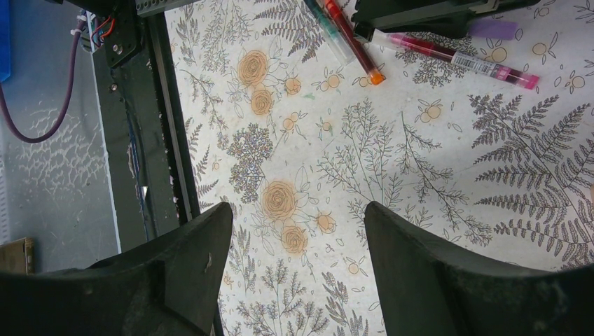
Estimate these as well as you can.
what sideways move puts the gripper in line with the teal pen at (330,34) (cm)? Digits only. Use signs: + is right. +3.0
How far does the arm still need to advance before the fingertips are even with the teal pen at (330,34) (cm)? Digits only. 20.2
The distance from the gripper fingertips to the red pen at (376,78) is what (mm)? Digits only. 165
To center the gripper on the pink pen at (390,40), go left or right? right
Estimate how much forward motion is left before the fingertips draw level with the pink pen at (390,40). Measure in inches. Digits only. 6.9
